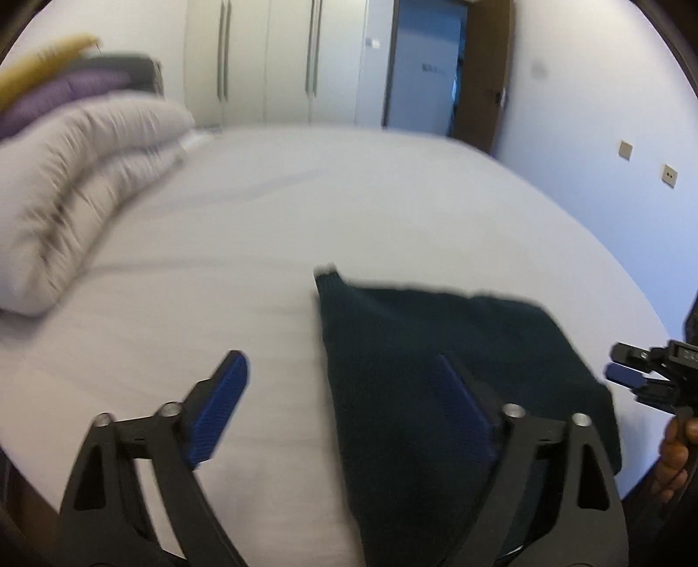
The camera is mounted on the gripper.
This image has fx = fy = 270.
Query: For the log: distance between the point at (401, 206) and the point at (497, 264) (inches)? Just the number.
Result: 8.4
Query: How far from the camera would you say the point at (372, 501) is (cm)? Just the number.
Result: 11.8
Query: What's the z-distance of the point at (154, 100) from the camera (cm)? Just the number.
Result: 47.7
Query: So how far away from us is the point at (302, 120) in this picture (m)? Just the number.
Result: 2.105
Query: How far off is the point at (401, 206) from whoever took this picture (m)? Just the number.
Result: 0.479
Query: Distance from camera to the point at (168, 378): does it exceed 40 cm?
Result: Nope
